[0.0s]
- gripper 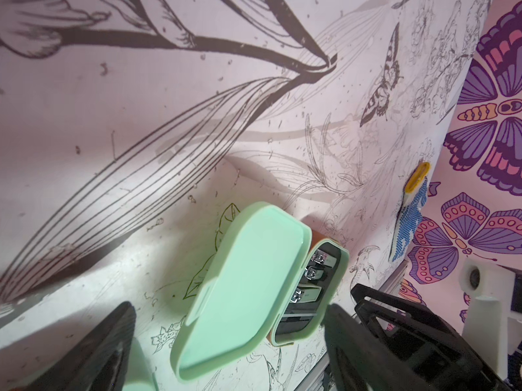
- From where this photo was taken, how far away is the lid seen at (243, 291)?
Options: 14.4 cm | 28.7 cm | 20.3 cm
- 14.4 cm
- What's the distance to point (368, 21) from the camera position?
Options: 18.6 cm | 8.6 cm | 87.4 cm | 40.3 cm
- 18.6 cm
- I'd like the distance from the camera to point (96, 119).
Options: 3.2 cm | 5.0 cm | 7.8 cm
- 7.8 cm
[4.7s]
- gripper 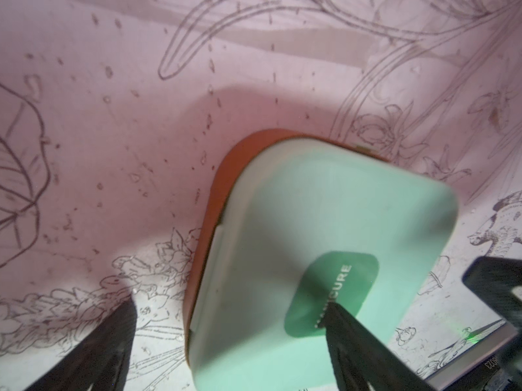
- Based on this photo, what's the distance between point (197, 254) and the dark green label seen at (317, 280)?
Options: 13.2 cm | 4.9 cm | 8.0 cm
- 4.9 cm
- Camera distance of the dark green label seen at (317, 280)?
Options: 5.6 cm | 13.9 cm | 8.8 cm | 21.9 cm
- 8.8 cm
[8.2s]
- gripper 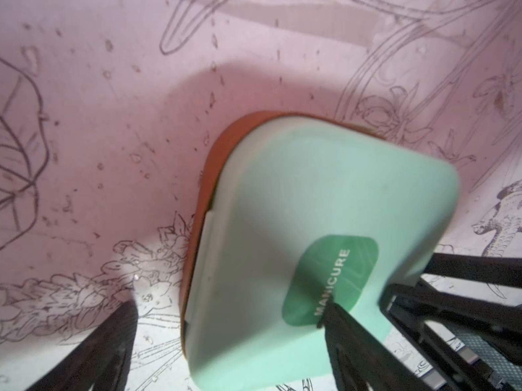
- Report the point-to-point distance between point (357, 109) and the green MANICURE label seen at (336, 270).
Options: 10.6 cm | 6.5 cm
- 6.5 cm
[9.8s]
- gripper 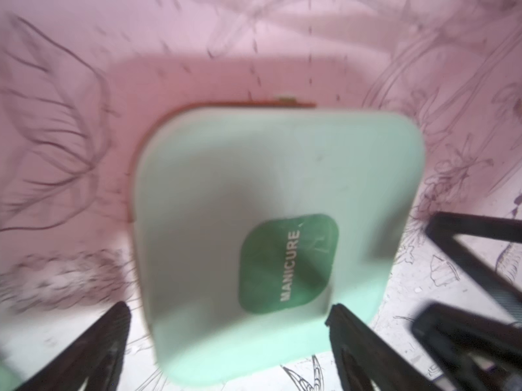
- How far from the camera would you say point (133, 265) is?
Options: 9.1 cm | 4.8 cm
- 9.1 cm
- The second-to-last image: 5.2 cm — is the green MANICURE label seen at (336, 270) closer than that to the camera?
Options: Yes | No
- No
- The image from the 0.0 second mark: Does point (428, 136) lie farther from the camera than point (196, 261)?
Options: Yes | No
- Yes
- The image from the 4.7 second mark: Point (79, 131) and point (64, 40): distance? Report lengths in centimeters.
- 2.3 cm.
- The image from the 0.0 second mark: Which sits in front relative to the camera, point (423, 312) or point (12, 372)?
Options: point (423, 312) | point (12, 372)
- point (12, 372)
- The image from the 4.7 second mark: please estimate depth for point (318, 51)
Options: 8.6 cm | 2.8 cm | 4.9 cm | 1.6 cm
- 8.6 cm
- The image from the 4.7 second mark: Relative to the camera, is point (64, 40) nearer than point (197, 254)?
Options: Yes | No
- Yes
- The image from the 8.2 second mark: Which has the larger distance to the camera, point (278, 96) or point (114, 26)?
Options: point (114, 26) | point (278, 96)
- point (278, 96)
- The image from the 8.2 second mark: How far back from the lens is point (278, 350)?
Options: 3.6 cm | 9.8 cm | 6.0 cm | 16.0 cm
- 9.8 cm
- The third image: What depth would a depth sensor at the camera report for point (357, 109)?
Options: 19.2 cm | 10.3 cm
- 10.3 cm
